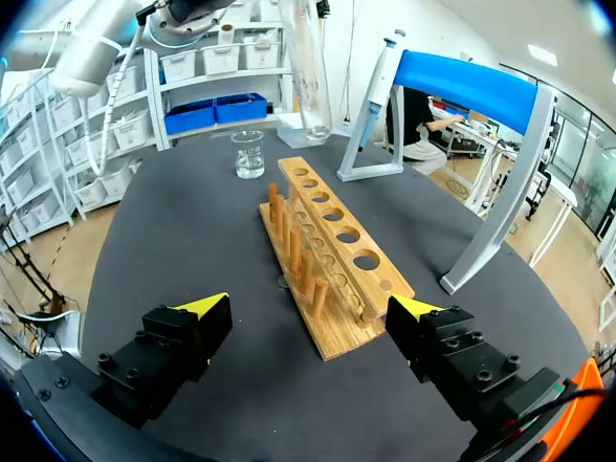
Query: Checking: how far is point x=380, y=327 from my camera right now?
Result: Looks like 19.5 cm.
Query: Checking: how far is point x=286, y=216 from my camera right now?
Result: Looks like 23.9 cm.
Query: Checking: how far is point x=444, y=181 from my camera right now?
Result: Looks like 207.8 cm.
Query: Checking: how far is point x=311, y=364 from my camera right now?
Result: Looks like 18.1 cm.
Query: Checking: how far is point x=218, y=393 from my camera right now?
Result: Looks like 15.1 cm.
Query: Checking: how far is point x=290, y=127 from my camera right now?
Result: Looks like 50.7 cm.
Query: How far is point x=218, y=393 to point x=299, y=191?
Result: 22.5 cm
